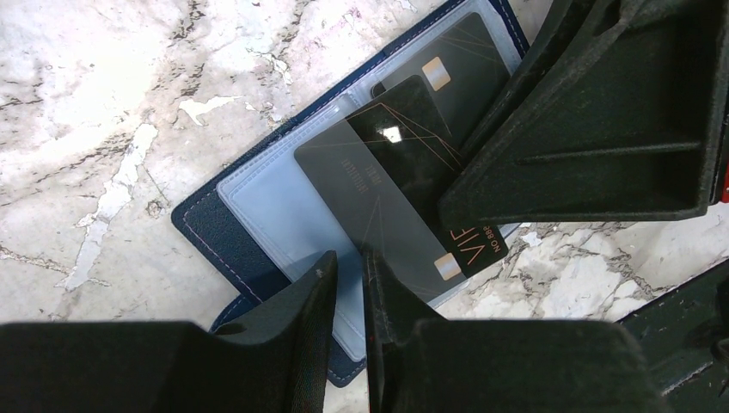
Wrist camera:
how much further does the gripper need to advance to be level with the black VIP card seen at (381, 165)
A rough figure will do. 1 inch
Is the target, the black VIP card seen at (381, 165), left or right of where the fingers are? right
